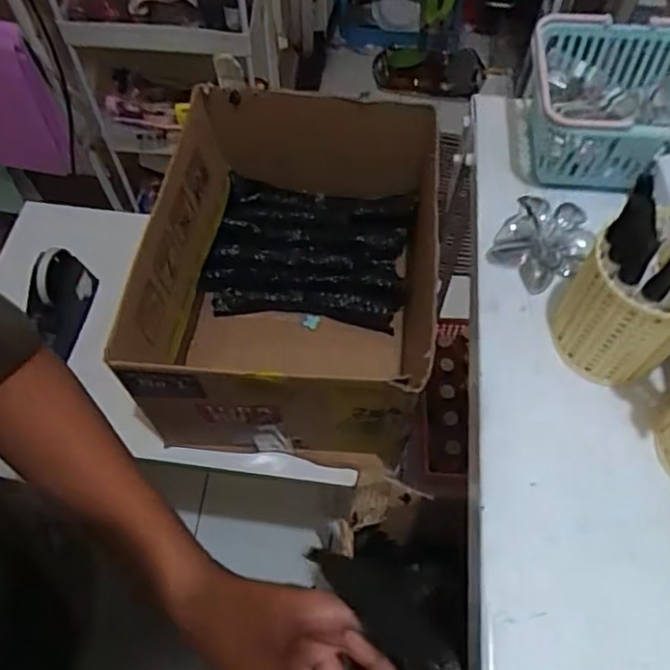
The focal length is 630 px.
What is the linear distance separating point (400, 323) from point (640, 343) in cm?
50.1

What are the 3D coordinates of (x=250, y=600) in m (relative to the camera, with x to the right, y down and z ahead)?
(-0.053, 0.167, 0.395)

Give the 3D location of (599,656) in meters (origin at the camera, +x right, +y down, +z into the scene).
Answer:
(0.157, 0.191, 0.374)

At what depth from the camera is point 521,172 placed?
58.1 centimetres

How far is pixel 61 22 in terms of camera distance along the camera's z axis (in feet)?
3.404

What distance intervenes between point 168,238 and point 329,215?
0.252m

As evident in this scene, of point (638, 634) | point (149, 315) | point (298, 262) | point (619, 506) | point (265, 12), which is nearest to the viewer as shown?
point (638, 634)

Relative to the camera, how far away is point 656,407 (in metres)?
0.449

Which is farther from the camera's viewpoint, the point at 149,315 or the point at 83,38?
the point at 83,38

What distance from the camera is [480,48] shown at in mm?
2134

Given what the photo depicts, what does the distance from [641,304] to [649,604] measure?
7.29 inches

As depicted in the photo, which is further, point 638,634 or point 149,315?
point 149,315

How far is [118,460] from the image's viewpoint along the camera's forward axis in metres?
0.446

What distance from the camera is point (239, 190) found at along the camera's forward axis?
93.1cm

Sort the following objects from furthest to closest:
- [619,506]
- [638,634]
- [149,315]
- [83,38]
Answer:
1. [83,38]
2. [149,315]
3. [619,506]
4. [638,634]

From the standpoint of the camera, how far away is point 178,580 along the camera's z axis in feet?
1.317

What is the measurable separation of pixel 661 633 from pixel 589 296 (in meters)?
0.211

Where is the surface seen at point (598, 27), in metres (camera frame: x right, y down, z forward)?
(0.218, -0.255, 0.525)

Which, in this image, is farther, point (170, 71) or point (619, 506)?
point (170, 71)

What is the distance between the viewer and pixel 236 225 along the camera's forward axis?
0.896m

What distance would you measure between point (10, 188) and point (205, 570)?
1.332 m

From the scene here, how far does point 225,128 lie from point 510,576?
2.236 feet

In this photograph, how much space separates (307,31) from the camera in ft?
6.417
